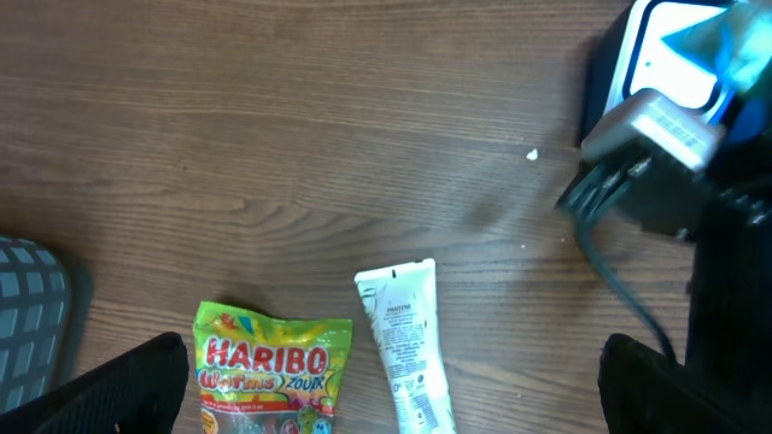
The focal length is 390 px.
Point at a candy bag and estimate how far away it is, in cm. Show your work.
Position in the image: (269, 361)
Edge pixels: (196, 366), (339, 384)
Size in pixels = √((339 − 196)² + (384 − 366)²) = 144 px
True size ≈ 12.6 cm
Distance = focal length × true size ÷ size in pixels = 390 × 12.6 ÷ 144 = 34.1 cm
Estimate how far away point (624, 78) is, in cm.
31.4
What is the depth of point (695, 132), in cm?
17.2
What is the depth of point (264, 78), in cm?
40.5
